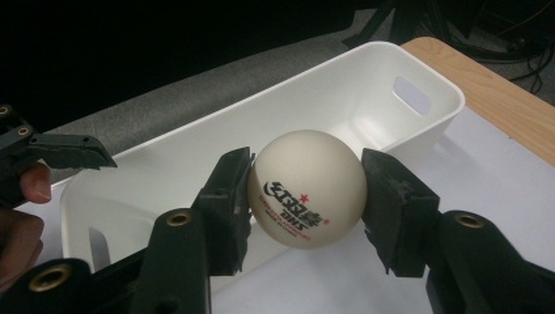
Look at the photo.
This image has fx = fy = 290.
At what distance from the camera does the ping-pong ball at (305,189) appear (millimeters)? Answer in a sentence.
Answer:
The camera is separated from the ping-pong ball at (305,189) by 72 mm.
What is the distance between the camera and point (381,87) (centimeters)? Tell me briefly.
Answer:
In camera coordinates, point (381,87) has a depth of 27 cm.
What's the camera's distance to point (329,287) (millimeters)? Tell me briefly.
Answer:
The camera sees point (329,287) at a depth of 226 mm.
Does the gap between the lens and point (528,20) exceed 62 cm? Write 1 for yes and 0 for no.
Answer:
1
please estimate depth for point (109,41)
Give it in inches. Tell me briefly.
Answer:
The range from the camera to point (109,41) is 40 in.
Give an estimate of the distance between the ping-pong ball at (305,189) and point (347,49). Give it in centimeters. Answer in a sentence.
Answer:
The estimated distance from point (347,49) to the ping-pong ball at (305,189) is 151 cm.
